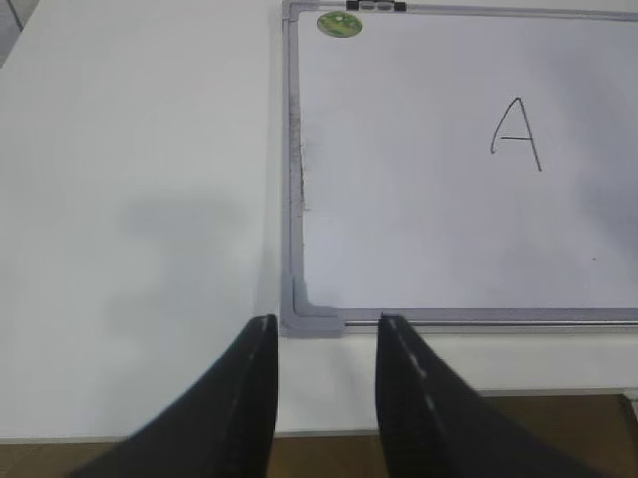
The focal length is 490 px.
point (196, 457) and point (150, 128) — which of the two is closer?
point (196, 457)

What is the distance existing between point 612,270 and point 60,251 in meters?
0.445

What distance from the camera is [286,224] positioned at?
415 millimetres

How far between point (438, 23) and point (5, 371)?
0.565m

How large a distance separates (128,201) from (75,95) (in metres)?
0.159

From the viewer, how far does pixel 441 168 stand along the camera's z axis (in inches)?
18.13

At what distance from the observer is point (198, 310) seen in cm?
36.8

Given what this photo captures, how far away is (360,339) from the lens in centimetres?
36.2

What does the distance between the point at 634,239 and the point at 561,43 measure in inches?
11.24

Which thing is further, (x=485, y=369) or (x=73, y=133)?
(x=73, y=133)

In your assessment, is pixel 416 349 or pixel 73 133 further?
pixel 73 133

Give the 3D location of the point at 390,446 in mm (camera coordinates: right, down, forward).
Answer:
(15, 47, 103)

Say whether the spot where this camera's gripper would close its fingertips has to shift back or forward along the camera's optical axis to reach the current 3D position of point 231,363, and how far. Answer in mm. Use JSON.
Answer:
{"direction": "back", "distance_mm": 29}

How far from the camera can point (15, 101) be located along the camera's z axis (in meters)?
0.493

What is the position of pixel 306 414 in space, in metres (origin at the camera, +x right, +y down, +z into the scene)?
(-0.008, 0.128, 0.327)

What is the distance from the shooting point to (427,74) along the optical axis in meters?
0.544

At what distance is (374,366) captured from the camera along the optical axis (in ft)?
1.148

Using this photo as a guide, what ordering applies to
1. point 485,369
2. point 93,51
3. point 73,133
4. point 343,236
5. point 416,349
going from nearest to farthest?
point 416,349 → point 485,369 → point 343,236 → point 73,133 → point 93,51

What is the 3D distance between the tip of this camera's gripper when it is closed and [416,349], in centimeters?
2.9

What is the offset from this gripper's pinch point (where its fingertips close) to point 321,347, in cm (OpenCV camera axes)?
(-0.1, 5.5, 23.6)

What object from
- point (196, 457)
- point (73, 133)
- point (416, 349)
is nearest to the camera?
point (196, 457)

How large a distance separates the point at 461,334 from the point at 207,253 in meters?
0.208

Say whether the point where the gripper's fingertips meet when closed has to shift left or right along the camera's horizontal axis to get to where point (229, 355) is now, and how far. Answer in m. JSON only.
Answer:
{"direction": "left", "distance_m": 0.020}

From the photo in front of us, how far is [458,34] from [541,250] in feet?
1.015

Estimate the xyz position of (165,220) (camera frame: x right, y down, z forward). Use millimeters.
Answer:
(-130, -2, 416)

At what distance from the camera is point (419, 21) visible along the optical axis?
1.982 ft

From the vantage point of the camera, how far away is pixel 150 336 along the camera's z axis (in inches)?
13.93
